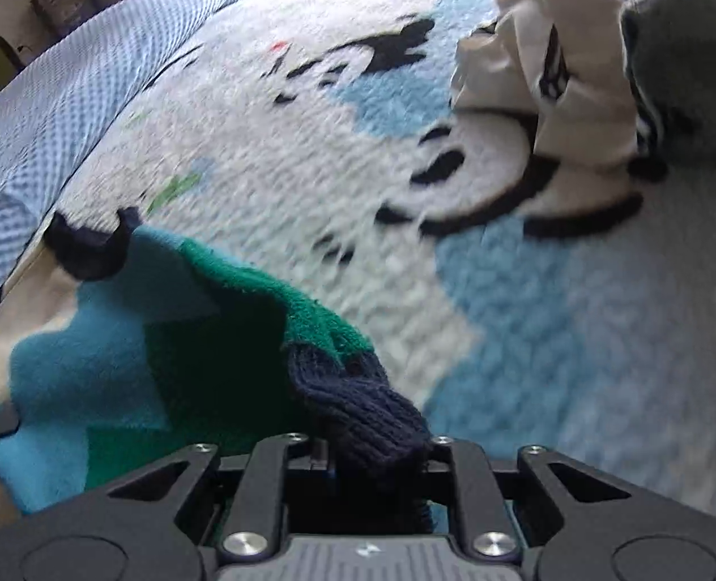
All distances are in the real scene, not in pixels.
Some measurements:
[request] how far apart the spot at pixel (200, 199) and the spot at pixel (438, 217)
No need to be exact.
[reply] 233 millimeters
[request] depth of the spot at pixel (497, 228)
No need to be exact.
[reply] 247 millimeters
[request] How far into the scene is the spot at pixel (200, 199), counting from the camera? No need to be exact.
[reply] 379 millimeters
[request] What distance is there between the spot at pixel (516, 444) and the spot at pixel (534, 177)? No need to be exact.
[reply] 175 millimeters
